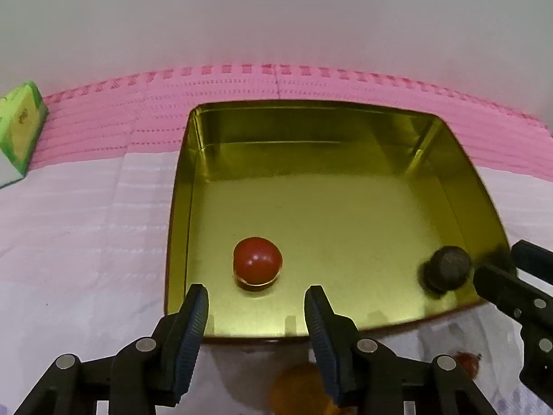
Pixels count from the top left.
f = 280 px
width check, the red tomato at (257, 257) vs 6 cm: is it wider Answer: no
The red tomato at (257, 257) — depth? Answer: 16.7 cm
